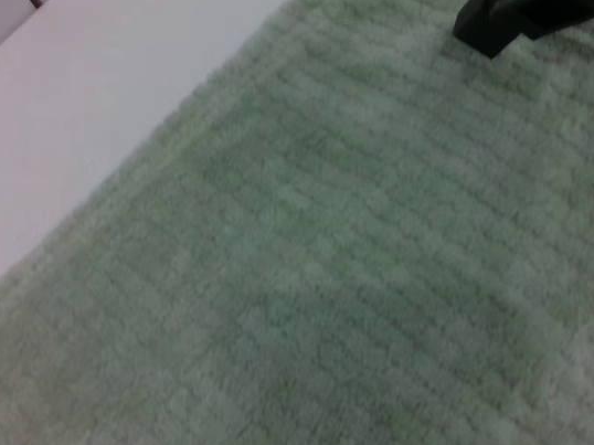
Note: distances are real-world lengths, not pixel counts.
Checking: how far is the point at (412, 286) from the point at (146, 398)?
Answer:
9.9 centimetres
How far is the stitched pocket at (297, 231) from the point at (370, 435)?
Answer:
no stitched pocket visible
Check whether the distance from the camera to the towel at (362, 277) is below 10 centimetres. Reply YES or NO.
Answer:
NO
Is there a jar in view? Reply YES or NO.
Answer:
NO
